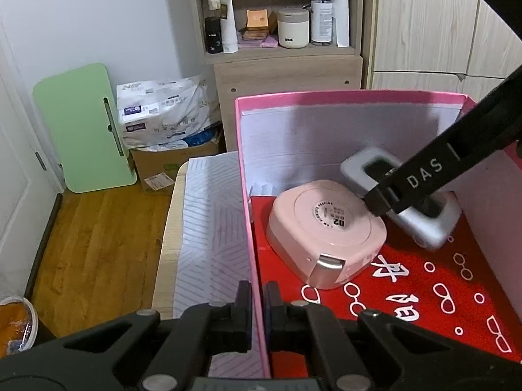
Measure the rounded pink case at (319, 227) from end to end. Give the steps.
Physical size ≈ 7.8 cm
Opposite edges: (284, 192), (362, 270)
Size in the image = √((362 − 284)² + (270 − 192)²) = 110 px
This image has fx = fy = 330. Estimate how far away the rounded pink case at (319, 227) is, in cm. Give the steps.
Distance = focal length × physical size ÷ size in the image = 330 × 7.8 ÷ 110 = 23.4 cm
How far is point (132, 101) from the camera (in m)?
1.079
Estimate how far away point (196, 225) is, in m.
0.288
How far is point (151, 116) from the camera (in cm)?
109.3
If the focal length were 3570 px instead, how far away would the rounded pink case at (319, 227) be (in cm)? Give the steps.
Distance = focal length × physical size ÷ size in the image = 3570 × 7.8 ÷ 110 = 253.1 cm
